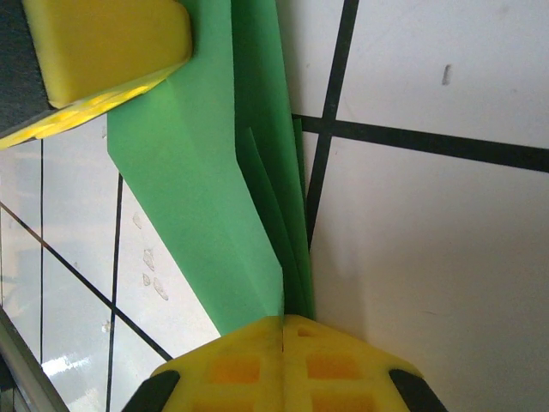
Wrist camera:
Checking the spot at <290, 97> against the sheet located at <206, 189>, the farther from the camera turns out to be the sheet located at <206, 189>.
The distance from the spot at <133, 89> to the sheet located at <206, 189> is 0.037 metres.
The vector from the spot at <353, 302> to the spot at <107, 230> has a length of 0.129 metres.
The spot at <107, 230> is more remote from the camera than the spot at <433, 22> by 0.096 metres.
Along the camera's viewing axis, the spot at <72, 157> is 0.183 metres out.
